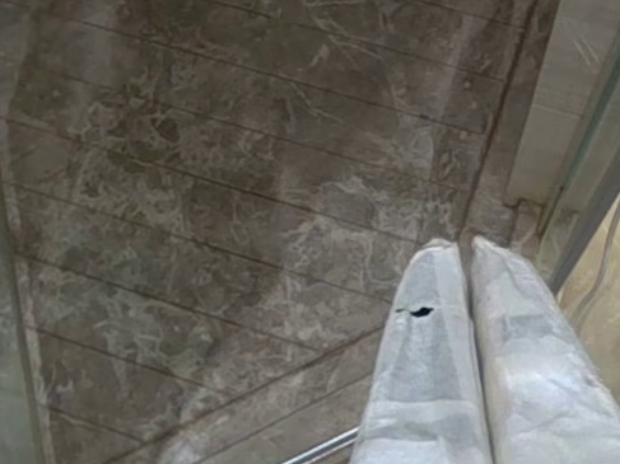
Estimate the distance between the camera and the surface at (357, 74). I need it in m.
Estimated at 1.010m.
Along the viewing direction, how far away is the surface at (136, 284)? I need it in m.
Estimated at 0.936m.
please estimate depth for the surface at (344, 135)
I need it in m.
It's 0.984m away.
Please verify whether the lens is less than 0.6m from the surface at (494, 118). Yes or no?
no
